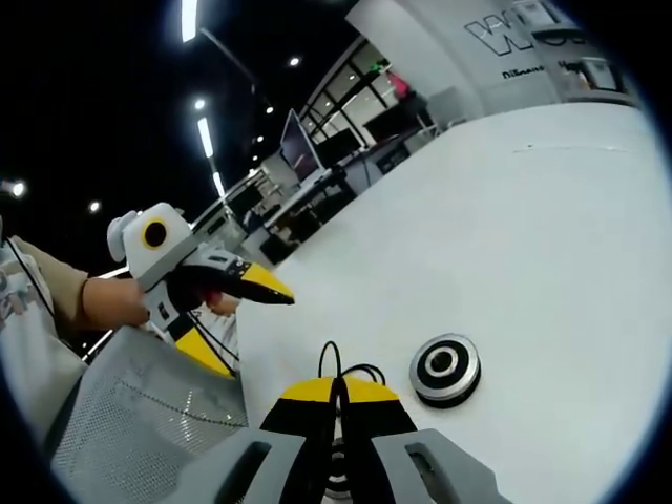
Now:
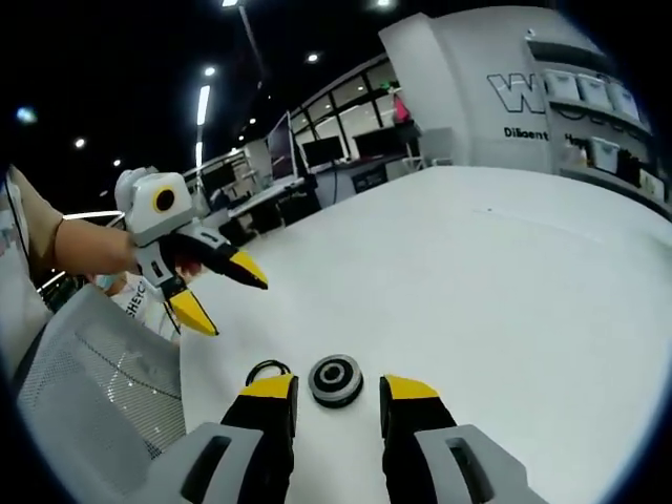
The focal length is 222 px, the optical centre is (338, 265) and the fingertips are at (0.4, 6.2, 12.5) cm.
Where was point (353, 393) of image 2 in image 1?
[471, 386]
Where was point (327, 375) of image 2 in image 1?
[434, 365]
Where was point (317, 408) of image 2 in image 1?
[424, 411]
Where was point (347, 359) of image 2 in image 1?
[458, 340]
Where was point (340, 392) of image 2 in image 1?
[456, 386]
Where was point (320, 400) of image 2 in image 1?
[429, 400]
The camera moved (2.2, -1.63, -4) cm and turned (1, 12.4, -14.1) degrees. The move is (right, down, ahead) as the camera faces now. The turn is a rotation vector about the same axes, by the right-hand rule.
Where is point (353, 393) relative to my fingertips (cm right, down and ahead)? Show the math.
Match in image 1: (471, 386)
Lens distortion: too large to triangulate
Depth by eye ≈ 14.3 cm
Right of the camera ≈ 1.1 cm
Down from the camera ≈ 9.4 cm
From the fingertips = (right, down, depth) - fingertips = (1.1, 9.4, 14.3) - (0.4, 6.2, 12.5) = (0.7, 3.2, 1.8) cm
Would the fingertips close on that exact spot? no
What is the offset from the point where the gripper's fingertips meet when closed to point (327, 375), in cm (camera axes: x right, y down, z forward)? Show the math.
Match in image 1: (434, 365)
Lens distortion: too large to triangulate
Depth by eye ≈ 15.5 cm
Right of the camera ≈ -0.9 cm
Down from the camera ≈ 8.4 cm
From the fingertips = (right, down, depth) - fingertips = (-0.9, 8.4, 15.5) - (0.4, 6.2, 12.5) = (-1.3, 2.2, 3.0) cm
Would the fingertips close on that exact spot? no
